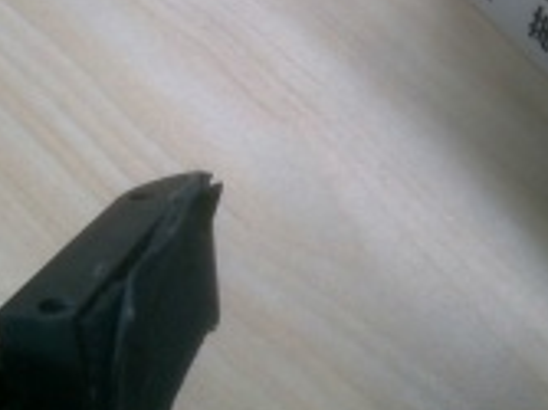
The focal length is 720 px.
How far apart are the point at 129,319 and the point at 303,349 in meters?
0.070

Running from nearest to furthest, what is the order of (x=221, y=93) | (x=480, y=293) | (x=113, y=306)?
(x=113, y=306), (x=480, y=293), (x=221, y=93)

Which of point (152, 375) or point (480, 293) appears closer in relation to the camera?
point (152, 375)

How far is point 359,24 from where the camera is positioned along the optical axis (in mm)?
164

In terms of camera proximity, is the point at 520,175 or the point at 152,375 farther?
the point at 520,175

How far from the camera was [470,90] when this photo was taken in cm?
15.5

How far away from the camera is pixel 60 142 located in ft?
0.524

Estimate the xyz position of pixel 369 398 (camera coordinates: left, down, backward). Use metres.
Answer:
(-0.018, 0.036, -0.135)

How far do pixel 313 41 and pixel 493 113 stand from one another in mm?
44

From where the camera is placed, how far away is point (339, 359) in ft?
0.453

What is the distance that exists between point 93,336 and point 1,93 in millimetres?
111

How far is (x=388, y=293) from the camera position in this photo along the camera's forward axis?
0.463 feet

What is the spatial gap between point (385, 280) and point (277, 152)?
0.036m

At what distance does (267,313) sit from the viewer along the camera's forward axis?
14.3 cm

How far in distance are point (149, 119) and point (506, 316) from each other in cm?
8.6

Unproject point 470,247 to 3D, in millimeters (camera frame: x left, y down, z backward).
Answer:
(-40, 9, -143)

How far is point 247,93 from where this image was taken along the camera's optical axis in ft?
0.524

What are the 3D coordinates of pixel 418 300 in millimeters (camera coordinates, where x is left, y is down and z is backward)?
(-29, 19, -140)

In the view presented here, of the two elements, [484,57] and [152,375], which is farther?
[484,57]

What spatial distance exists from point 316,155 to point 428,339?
1.77 inches

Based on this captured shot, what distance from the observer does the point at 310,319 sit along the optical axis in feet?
0.464

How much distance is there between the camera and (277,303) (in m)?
0.143

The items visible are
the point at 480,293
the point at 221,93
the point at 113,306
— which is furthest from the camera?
the point at 221,93
